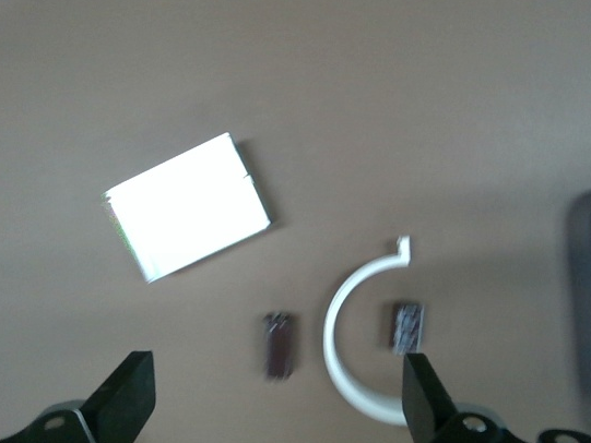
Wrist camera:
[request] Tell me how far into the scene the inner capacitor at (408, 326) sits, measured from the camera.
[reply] 16.1 inches
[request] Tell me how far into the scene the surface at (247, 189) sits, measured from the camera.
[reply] 15.8 inches
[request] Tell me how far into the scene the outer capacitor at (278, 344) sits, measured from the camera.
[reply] 16.9 inches
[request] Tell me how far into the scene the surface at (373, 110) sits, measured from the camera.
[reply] 16.9 inches
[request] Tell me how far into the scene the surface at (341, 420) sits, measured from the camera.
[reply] 17.7 inches
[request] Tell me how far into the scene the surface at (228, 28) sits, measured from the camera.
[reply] 17.1 inches
